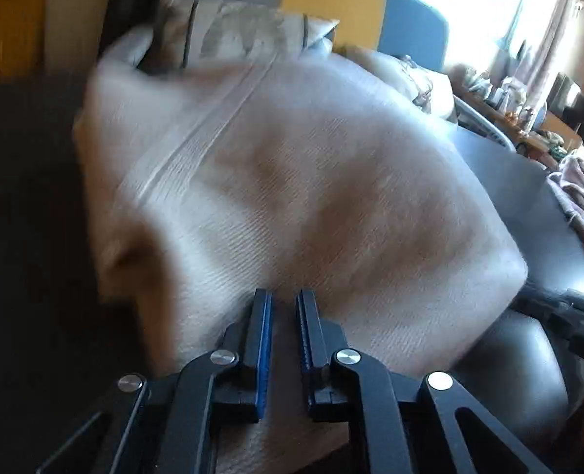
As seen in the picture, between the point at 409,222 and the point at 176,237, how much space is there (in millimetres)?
95

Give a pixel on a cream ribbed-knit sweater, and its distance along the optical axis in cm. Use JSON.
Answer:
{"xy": [310, 198], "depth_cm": 12.7}

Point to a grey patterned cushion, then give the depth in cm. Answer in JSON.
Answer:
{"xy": [235, 30], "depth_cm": 63.8}

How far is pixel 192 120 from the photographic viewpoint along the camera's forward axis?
12.7 centimetres

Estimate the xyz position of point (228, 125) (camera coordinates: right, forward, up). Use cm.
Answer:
(-3.0, 13.2, 5.2)

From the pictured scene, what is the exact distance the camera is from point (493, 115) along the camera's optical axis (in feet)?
3.748

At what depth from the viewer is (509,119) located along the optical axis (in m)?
1.156

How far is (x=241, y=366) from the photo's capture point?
72mm

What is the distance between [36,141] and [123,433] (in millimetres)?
241

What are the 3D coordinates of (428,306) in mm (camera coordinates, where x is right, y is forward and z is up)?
(53, 107, -28)

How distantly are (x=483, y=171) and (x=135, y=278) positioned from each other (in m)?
0.463

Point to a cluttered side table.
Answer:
(529, 122)

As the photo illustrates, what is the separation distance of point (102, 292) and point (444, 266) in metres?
0.148

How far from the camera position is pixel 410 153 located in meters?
0.144

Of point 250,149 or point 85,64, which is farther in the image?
point 85,64

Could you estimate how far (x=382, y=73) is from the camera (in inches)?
31.56

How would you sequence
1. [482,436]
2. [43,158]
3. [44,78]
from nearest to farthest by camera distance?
1. [482,436]
2. [43,158]
3. [44,78]

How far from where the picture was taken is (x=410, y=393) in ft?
0.220

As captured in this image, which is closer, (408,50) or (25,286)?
(25,286)

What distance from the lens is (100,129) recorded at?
0.107 m
